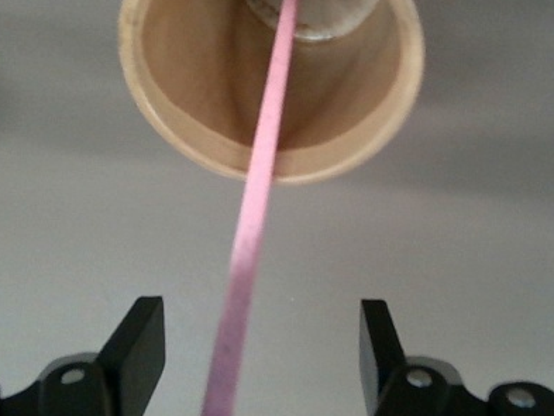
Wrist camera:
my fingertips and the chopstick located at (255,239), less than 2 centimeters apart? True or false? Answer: False
